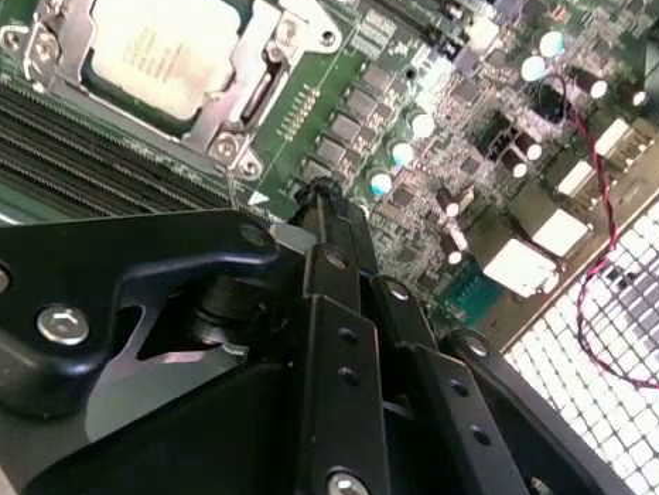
Compute the depth of pixel (48, 103) in camera coordinates. (Unit: centimeters) 20.0 cm
How far back from pixel (588, 252) is pixel (409, 273) along the optical axis (centimeters)? 4.0 cm
Which of pixel (251, 381) and pixel (81, 77) is at the front, depth-wise? Pixel (251, 381)
Pixel (251, 381) is how far from pixel (23, 480) (centimeters)? 3.3 cm
